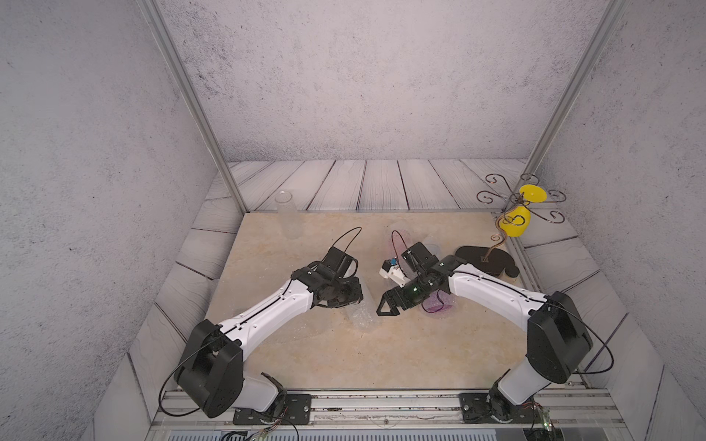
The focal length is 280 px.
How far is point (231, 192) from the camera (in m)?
1.152
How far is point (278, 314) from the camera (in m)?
0.504
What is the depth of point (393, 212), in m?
1.253
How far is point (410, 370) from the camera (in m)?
0.816
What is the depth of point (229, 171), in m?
1.104
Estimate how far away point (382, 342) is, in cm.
86.9
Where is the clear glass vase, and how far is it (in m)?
(290, 218), 1.188 m
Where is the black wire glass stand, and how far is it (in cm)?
(516, 207), 84.3 cm
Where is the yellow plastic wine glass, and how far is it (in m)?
(514, 223), 0.747 m
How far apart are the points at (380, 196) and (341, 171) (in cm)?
21.1
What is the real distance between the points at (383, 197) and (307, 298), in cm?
75.0
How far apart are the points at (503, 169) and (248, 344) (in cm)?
109.4
